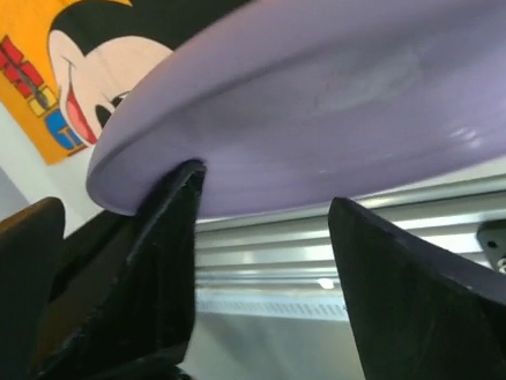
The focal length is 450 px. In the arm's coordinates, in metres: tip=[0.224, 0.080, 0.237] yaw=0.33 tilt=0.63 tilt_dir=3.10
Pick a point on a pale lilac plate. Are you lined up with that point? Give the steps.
Pale lilac plate: at (274, 98)
Where the gripper would land if lowered straight down: (269, 123)
Error right in the image: about 0.004 m
Error up in the image: about 0.017 m
Image right, in the arm's axes = (cos(yaw), sin(yaw)) = (cos(0.33), sin(0.33)) = (0.946, 0.324)
Image up, in the arm's axes = (-sin(yaw), cos(yaw)) = (-0.324, 0.946)
Move = error right * image right + error up * image up = 0.004 * (0.946, 0.324) + 0.017 * (-0.324, 0.946) = (-0.002, 0.017) m
New position = tip + move = (0.224, 0.080) + (-0.002, 0.017) = (0.222, 0.097) m
Length of the move = sqrt((-0.002)^2 + 0.017^2) = 0.017 m
Lined up (within 0.02 m)? 0.017 < 0.02, so yes
